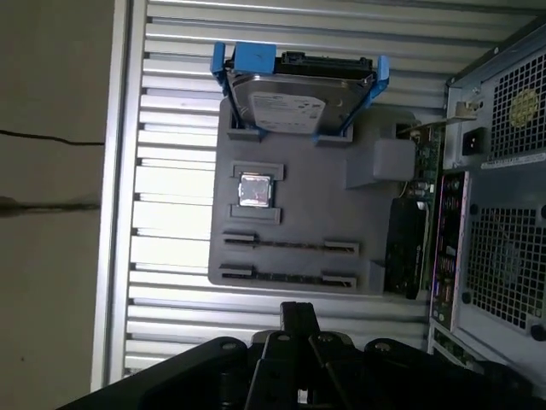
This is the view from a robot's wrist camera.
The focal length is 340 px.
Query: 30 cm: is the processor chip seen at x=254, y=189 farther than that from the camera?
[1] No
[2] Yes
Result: [2]
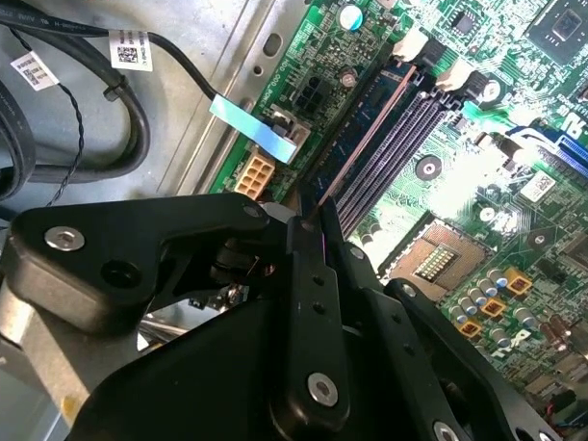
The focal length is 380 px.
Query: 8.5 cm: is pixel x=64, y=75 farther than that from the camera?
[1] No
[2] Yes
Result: [2]
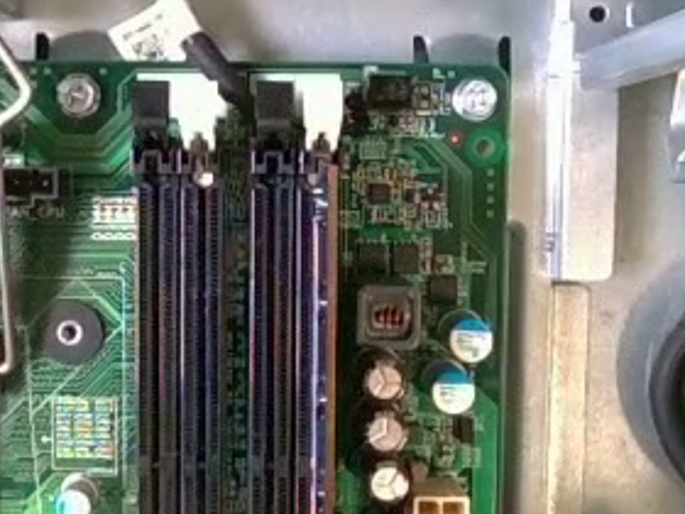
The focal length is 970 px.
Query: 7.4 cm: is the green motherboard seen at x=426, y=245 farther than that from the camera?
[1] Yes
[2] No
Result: [1]
